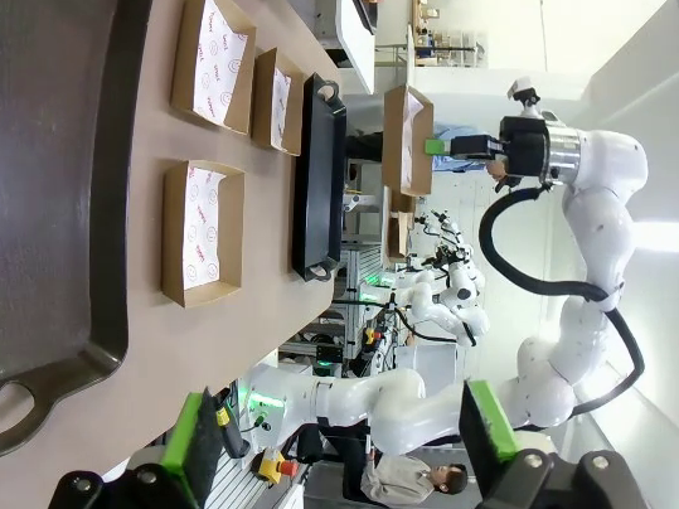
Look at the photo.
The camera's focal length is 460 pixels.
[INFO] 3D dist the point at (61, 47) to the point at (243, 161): 36 centimetres.
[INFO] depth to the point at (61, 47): 26 centimetres.
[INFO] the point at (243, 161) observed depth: 62 centimetres.
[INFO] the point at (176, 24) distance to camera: 41 centimetres.
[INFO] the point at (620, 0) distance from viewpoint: 365 centimetres.
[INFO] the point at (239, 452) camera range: 88 centimetres.
